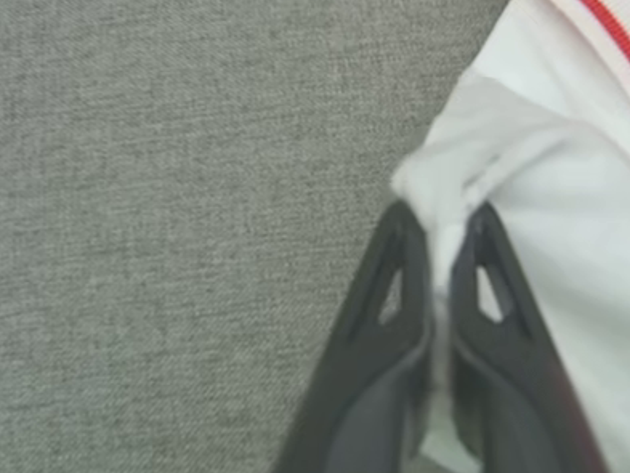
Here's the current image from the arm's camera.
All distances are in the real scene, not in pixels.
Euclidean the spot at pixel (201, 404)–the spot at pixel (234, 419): 0.7 centimetres
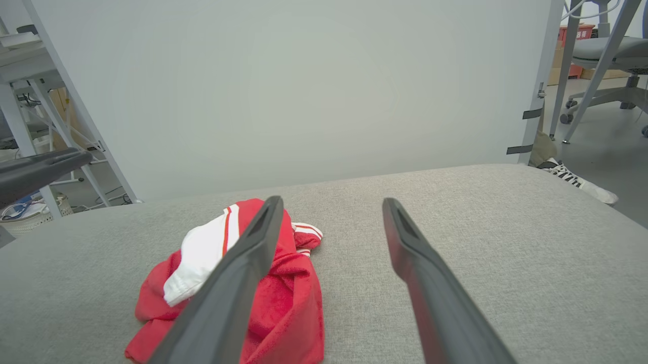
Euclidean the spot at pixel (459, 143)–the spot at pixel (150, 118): 82.5 centimetres
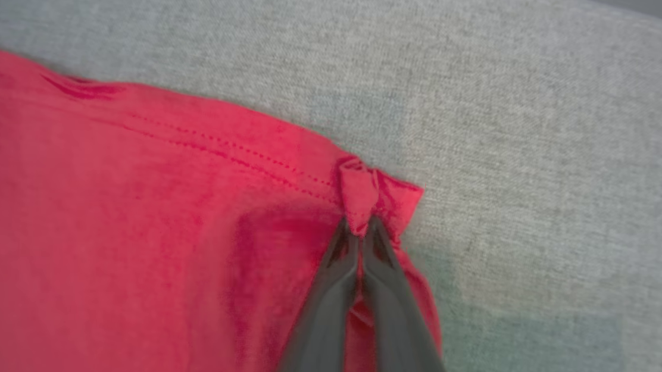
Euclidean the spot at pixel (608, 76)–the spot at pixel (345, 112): 9.1 centimetres
